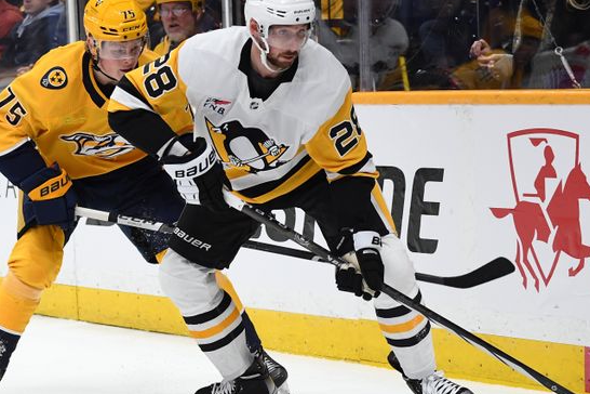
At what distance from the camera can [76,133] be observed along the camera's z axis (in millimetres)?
7679

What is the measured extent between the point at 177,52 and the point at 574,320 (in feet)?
4.75

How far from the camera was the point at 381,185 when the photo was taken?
8430mm

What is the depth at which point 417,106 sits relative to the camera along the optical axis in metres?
8.25

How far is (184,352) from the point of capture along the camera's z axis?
9280 mm

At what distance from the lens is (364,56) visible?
8.90 metres

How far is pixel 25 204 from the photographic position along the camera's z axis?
7526mm

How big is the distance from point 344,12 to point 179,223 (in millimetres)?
2111

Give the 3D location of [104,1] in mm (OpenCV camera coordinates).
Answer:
(-521, -533, 7266)

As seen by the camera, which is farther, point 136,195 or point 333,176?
point 136,195

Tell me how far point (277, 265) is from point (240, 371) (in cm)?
193

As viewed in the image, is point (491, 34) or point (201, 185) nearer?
point (201, 185)

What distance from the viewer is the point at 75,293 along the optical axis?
35.1 ft

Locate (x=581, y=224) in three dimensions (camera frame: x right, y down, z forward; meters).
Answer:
(0.80, 0.08, 7.37)

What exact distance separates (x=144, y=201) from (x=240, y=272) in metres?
1.43

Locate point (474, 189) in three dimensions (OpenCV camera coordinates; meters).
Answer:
(0.53, -0.02, 7.89)

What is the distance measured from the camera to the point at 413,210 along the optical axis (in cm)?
822

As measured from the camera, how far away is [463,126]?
7.95 m

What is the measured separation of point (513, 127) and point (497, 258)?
1.30 feet

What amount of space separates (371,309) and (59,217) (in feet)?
4.86
